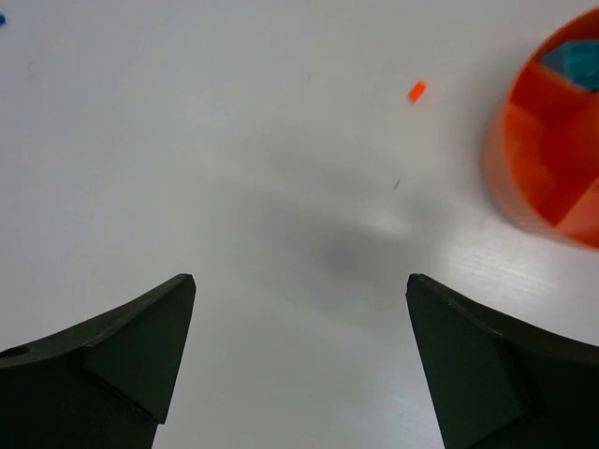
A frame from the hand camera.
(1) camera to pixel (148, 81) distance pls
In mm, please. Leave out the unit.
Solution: 409
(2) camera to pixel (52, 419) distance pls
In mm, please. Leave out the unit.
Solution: 66
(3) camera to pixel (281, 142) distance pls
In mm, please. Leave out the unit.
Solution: 366
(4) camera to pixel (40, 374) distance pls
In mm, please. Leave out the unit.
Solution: 62
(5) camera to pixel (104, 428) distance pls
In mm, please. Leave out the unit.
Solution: 82
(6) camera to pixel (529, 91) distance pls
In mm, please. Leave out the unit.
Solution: 251
